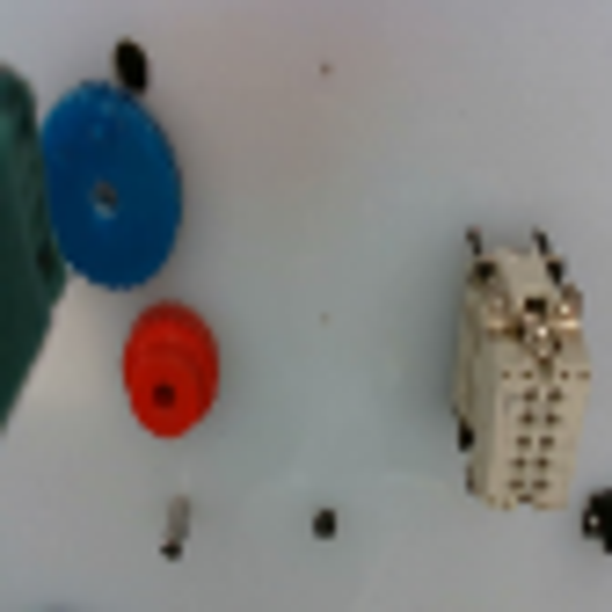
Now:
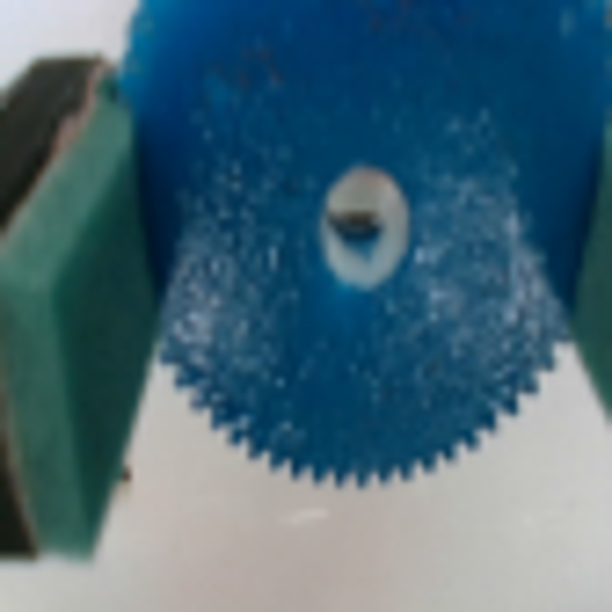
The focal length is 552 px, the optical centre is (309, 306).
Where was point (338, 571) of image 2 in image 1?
out of view
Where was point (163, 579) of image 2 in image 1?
out of view
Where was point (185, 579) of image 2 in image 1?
out of view
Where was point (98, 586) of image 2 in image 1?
out of view
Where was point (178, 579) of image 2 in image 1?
out of view
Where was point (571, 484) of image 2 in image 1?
out of view
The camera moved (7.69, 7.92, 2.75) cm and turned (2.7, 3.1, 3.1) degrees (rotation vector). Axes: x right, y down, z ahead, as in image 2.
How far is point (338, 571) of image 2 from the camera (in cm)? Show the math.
In image 1: out of view, so can't triangulate
Depth by eye ≈ 36.6 cm
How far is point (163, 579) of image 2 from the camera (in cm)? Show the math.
In image 1: out of view, so can't triangulate
Depth by eye ≈ 36.4 cm
